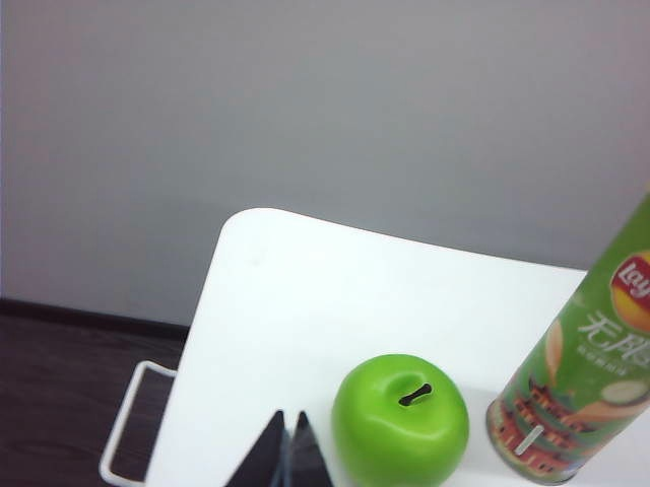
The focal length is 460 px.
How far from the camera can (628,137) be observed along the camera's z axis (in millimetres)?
751

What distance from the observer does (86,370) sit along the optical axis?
104.7 cm

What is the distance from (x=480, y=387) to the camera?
35.7 centimetres

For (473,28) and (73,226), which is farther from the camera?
(73,226)

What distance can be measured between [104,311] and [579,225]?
1.04m

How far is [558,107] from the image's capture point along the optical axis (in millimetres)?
724

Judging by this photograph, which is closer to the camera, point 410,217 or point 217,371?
point 217,371

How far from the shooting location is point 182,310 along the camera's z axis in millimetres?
1077

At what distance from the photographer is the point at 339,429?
0.26 m

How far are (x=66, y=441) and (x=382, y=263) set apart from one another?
0.84m

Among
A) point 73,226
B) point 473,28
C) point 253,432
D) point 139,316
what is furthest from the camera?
point 139,316

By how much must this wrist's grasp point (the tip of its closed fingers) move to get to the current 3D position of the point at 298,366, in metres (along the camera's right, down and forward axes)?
(-0.017, 0.053, 0.247)

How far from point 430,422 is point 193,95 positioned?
64.5 centimetres

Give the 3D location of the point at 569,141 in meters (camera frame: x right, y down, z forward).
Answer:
(0.387, -0.170, 0.761)

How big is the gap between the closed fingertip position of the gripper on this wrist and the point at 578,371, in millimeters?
212

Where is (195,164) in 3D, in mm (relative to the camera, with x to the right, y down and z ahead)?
(-243, -141, 813)

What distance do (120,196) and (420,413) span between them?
2.554 ft

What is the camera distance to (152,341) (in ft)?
3.72

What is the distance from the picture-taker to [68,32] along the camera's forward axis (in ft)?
2.21

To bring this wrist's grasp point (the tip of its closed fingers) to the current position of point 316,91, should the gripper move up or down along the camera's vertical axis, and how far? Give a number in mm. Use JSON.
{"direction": "up", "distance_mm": 277}

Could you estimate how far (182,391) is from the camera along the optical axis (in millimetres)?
307

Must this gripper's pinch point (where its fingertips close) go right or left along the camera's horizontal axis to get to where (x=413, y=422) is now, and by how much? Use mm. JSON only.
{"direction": "right", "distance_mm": 52}

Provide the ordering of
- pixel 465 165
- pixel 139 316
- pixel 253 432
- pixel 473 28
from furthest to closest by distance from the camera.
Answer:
1. pixel 139 316
2. pixel 465 165
3. pixel 473 28
4. pixel 253 432

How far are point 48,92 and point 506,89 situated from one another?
0.72 metres

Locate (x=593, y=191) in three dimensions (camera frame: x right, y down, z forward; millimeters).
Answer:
(460, -95, 821)

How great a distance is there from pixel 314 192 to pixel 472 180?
0.28 metres

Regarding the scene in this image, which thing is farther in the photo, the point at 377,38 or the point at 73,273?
the point at 73,273
